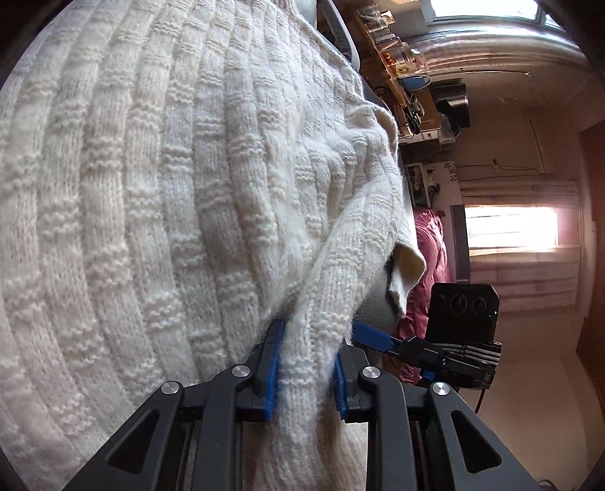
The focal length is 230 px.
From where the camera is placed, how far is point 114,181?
61 millimetres

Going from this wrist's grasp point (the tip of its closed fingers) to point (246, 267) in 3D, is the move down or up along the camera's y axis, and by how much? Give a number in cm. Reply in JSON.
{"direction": "up", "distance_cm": 3.4}

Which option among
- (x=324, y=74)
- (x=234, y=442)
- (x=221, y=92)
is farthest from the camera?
(x=324, y=74)

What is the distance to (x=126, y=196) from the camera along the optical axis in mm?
66

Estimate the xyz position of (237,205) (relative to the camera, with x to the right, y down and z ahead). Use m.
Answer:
(-0.030, -0.028, 0.103)

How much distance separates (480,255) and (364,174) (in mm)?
2972

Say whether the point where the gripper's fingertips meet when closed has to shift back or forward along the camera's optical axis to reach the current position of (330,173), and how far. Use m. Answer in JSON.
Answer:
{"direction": "forward", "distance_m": 0.039}

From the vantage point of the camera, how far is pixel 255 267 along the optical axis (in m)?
0.109

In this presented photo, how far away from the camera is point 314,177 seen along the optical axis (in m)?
0.159

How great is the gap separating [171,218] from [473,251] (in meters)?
3.093

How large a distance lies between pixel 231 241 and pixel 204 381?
0.217 ft

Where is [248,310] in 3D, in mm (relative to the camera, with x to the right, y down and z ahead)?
(-25, 22, 108)

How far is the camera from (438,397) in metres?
0.062

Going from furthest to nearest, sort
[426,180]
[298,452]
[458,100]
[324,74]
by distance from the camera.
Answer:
[426,180] > [458,100] > [324,74] > [298,452]

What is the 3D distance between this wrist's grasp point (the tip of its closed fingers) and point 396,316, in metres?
0.283

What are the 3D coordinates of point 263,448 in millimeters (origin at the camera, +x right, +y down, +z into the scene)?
(-17, 82, 79)

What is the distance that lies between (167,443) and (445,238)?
300.4cm

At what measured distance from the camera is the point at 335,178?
0.173 meters

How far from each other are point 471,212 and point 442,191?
17.82 inches

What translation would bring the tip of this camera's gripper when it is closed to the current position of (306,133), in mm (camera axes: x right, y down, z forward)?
(4, -140, 35)

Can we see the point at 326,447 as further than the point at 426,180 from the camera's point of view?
No

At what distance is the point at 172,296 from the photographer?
0.264 ft

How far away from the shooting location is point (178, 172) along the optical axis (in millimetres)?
85

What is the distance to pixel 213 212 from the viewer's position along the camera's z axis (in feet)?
0.325

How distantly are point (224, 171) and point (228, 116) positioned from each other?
36 mm

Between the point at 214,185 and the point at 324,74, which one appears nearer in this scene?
the point at 214,185

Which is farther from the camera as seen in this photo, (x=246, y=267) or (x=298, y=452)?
(x=246, y=267)
